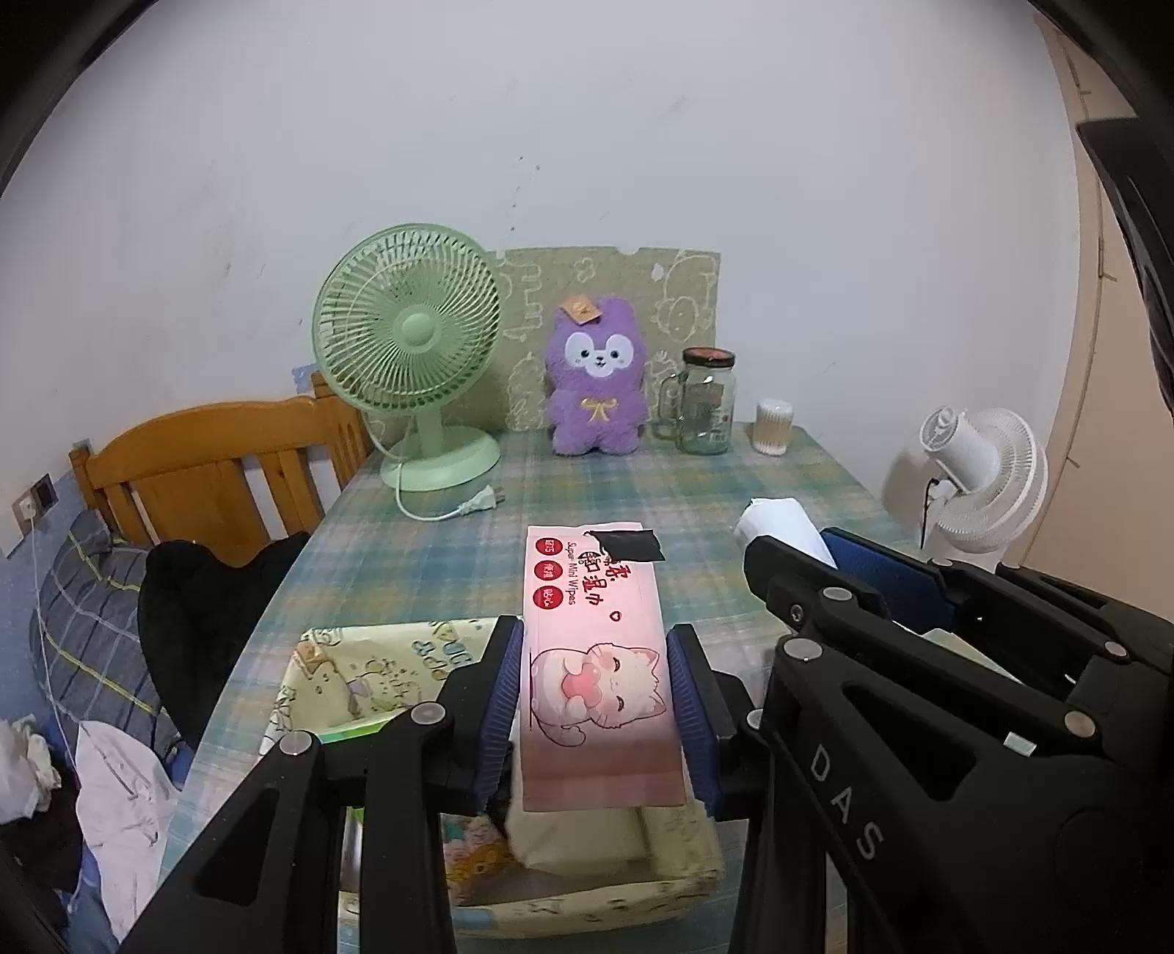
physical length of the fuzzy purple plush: 0.180m.
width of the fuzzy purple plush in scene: 0.126m.
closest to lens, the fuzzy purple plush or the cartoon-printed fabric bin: The cartoon-printed fabric bin.
